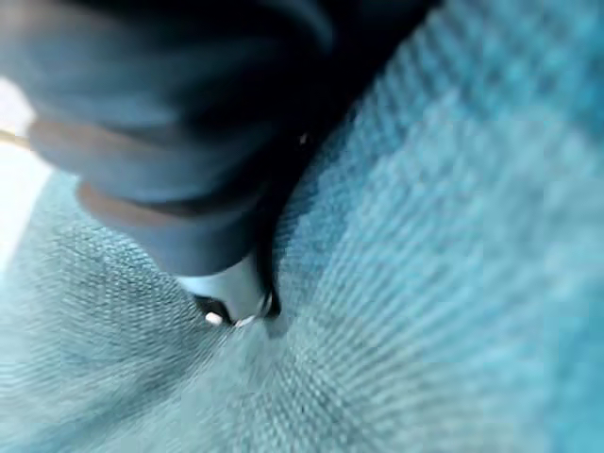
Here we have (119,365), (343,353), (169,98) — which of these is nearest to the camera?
(169,98)

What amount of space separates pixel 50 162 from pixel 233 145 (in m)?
0.04

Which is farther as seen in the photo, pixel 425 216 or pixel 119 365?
pixel 119 365

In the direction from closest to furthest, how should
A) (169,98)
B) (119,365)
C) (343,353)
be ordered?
(169,98) < (343,353) < (119,365)

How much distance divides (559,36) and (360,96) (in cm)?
3.1

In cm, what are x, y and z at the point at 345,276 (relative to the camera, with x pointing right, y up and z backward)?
(1.3, -0.8, -6.8)

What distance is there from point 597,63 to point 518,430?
0.05m

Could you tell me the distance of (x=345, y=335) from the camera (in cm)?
6.8

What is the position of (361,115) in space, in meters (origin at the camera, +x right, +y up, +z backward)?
(0.015, 0.026, -0.061)

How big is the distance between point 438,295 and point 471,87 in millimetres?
34

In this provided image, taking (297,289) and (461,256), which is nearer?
(461,256)

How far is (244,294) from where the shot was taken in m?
0.09

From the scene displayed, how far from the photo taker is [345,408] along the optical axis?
6.3 cm

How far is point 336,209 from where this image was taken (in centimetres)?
6.8

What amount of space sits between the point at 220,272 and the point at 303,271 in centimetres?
2.3

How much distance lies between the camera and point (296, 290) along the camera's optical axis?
8.1 centimetres

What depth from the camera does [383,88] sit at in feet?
0.19

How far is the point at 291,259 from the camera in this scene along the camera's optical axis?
0.08 m

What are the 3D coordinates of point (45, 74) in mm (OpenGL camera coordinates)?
(-37, 26, -45)

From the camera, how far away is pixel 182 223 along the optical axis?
0.222 ft

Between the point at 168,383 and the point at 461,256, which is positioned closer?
the point at 461,256

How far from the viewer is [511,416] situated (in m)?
0.04
